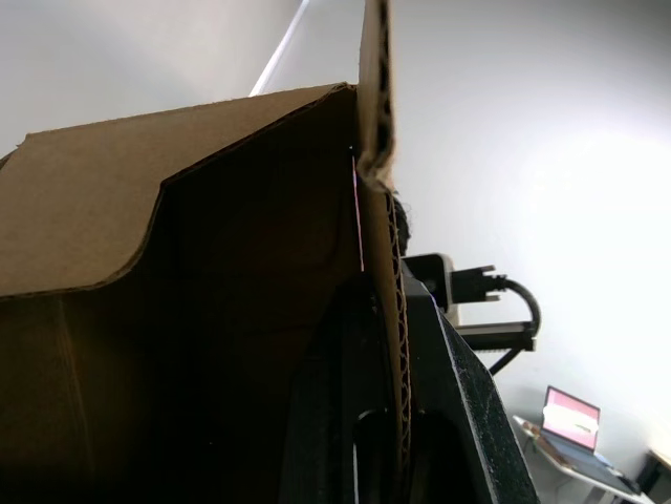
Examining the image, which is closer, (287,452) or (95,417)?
(287,452)

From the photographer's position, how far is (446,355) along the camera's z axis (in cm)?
6.7

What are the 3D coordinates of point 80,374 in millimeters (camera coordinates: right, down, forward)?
(-64, 31, 101)

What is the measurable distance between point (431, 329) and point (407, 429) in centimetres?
1.7

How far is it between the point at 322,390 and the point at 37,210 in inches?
2.35

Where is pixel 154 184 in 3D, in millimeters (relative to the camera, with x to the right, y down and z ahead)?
(-31, -11, 70)

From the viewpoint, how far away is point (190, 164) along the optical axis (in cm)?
7.1

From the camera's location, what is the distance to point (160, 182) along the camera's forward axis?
0.070 meters

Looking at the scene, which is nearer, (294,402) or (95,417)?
(294,402)

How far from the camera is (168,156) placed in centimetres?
7.3

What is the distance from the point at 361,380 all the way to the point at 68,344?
78mm

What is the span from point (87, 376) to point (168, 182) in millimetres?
64

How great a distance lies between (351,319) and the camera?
7.4 cm

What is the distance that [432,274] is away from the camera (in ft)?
0.794

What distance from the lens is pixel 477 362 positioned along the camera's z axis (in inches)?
2.75

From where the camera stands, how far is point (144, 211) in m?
0.066

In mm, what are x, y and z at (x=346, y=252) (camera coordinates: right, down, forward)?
(3, 1, 131)

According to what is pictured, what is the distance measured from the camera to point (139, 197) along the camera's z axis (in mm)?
68
